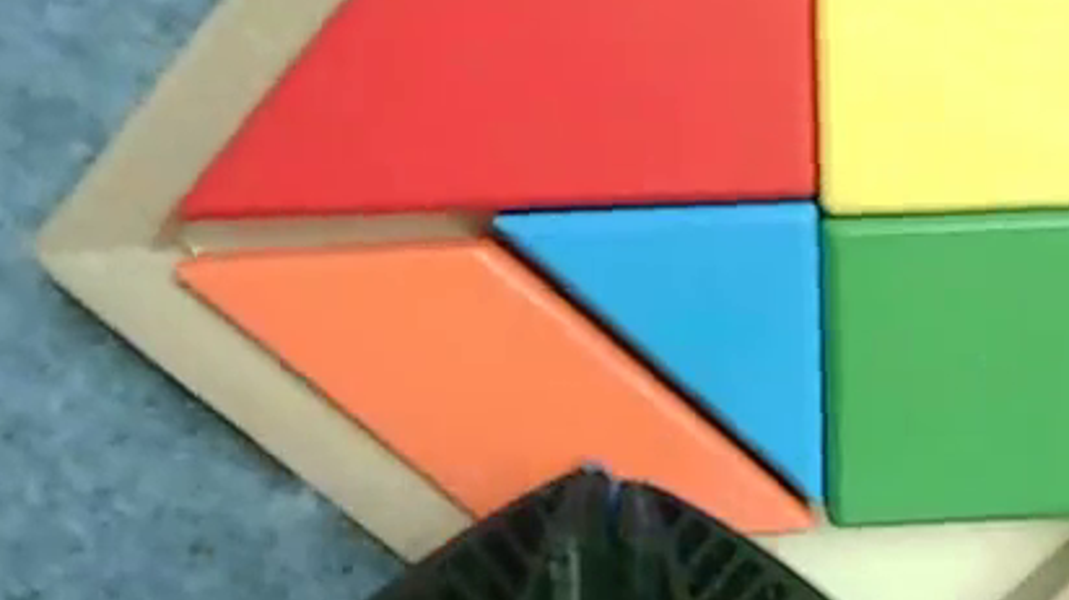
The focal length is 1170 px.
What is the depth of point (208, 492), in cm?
14.1
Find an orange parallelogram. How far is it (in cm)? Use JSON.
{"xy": [476, 351], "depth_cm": 12.8}
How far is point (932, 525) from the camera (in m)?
0.139
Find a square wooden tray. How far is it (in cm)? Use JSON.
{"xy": [278, 16], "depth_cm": 11.9}
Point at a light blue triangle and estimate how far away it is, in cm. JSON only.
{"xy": [707, 302], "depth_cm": 12.5}
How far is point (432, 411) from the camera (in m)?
0.130
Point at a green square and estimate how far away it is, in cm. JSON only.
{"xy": [992, 362], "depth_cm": 12.5}
